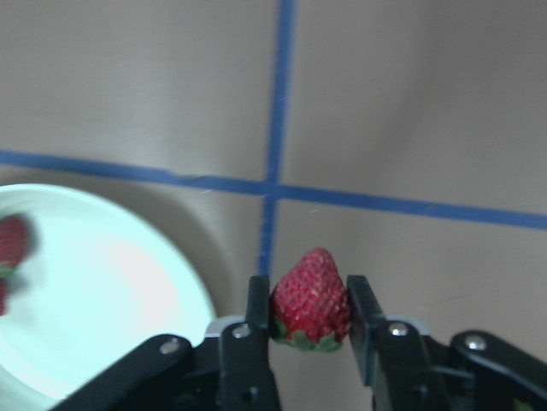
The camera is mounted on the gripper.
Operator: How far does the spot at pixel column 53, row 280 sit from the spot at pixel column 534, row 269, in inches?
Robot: 12.1 inches
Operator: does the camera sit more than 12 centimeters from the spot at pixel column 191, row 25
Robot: yes
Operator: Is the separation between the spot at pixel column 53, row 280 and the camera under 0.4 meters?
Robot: yes
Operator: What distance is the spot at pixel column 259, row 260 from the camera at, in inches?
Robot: 10.1 inches
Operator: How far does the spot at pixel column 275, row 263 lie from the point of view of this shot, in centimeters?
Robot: 25.7 centimeters
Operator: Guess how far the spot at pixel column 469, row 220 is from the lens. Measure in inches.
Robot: 9.4 inches
